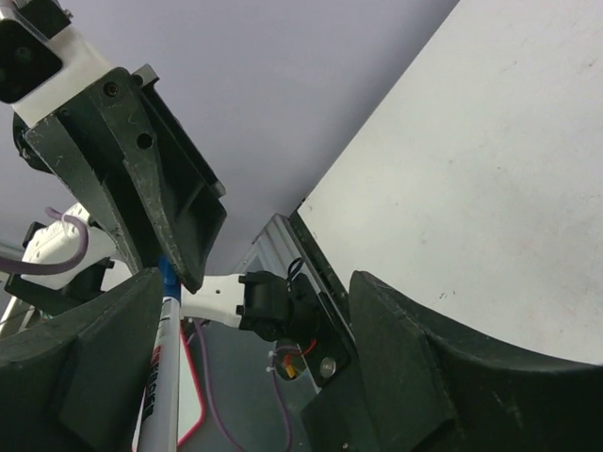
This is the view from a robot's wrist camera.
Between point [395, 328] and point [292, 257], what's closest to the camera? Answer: Point [395, 328].
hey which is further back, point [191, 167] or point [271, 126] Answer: Point [271, 126].
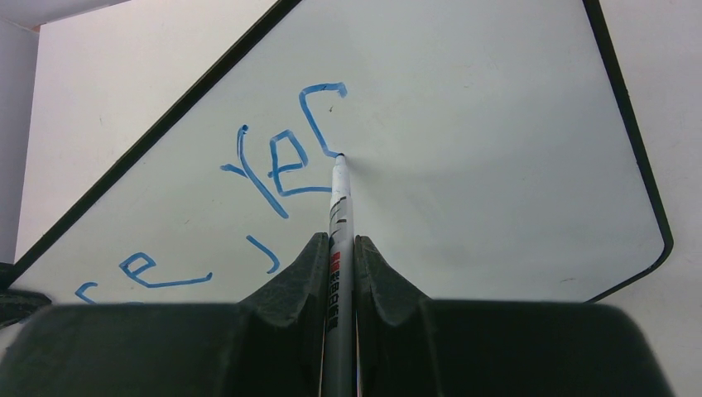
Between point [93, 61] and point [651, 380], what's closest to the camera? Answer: Point [651, 380].
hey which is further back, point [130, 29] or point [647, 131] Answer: Point [130, 29].
